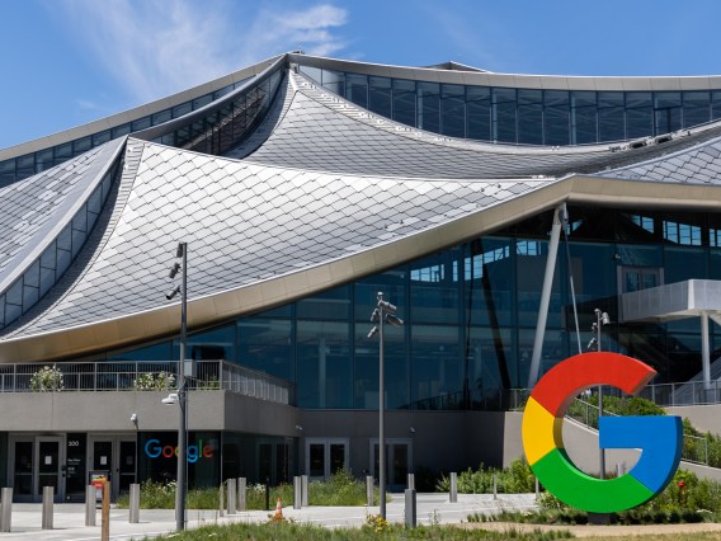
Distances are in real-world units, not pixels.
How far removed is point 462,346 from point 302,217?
26.6ft

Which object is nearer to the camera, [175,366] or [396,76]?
[175,366]

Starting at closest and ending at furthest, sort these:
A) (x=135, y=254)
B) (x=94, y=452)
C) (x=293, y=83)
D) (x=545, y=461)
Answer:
(x=545, y=461)
(x=94, y=452)
(x=135, y=254)
(x=293, y=83)

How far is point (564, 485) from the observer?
27986 millimetres

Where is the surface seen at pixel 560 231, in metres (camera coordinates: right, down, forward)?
(7.97, -1.54, 48.19)

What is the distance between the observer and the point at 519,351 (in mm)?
48507

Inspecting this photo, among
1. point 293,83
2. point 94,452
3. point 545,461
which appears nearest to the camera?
point 545,461

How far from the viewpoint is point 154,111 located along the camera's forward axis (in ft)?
237

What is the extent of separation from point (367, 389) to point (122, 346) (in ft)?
31.1

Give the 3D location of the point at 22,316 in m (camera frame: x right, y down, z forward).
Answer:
(-12.08, 1.66, 43.24)

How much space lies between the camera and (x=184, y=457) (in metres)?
28.4

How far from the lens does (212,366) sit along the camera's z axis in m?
38.2

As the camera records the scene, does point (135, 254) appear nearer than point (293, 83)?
Yes

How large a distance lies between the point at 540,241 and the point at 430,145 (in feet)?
41.4

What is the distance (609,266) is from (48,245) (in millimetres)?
22755

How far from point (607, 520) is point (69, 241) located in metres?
26.6

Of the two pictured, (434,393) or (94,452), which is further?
(434,393)

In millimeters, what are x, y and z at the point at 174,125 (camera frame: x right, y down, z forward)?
(-9401, -7348, 61231)

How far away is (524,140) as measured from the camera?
223ft

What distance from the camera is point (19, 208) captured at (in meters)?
52.4

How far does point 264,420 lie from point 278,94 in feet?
101

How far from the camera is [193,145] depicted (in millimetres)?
62564

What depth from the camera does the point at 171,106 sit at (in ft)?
235
